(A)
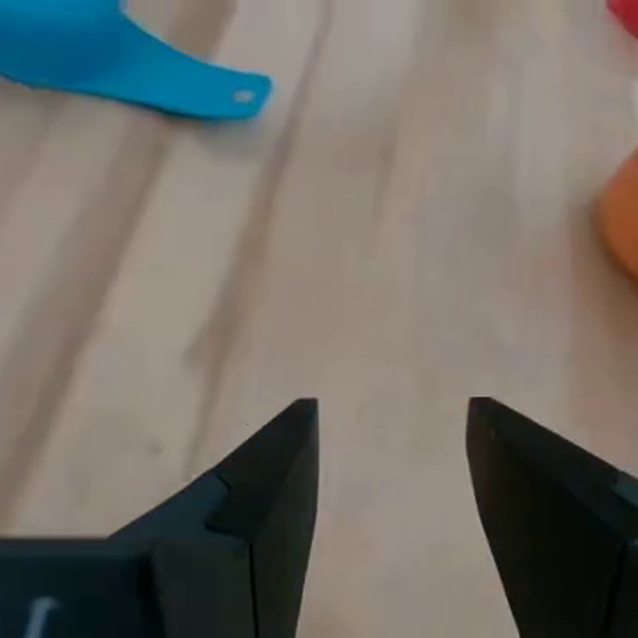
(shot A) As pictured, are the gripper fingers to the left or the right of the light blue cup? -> right
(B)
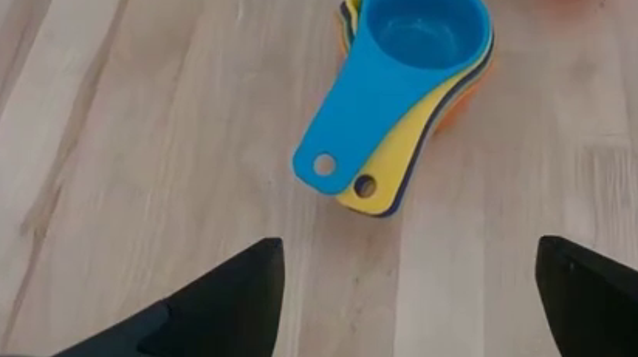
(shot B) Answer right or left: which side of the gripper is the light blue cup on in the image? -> right
